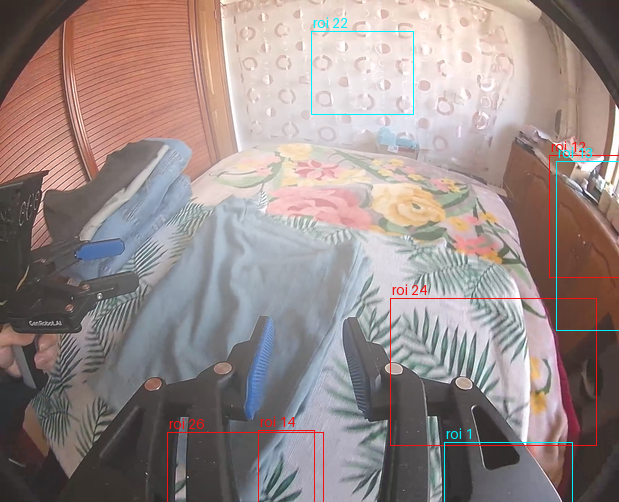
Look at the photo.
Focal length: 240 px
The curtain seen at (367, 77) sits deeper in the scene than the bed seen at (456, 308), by 113 cm.
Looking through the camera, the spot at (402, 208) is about 83 cm away.
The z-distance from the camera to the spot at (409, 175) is 101 cm.
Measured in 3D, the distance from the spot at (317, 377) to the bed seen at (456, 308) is 16 cm.
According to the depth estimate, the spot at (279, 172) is 104 cm from the camera.
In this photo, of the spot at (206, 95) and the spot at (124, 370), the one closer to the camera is the spot at (124, 370).
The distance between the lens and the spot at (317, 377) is 19 cm.
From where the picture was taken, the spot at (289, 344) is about 20 cm away.
